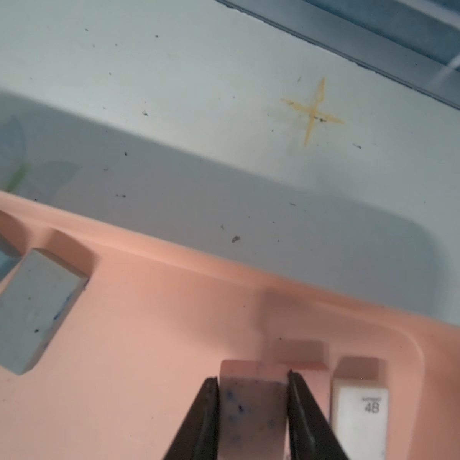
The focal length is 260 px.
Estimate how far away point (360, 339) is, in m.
0.135
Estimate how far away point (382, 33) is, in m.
0.166
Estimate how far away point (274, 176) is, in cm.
14.0
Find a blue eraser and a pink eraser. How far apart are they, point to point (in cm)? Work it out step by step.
Blue eraser: pixel (16, 331), depth: about 11.2 cm
Pink eraser: pixel (254, 384), depth: about 8.4 cm
Gap in the image plane: about 10.2 cm
Depth gap = 11.2 - 8.4 = 2.8 cm
Total distance = sqrt(gap in the image plane^2 + depth gap^2) = sqrt(10.2^2 + 2.8^2) = 10.6 cm
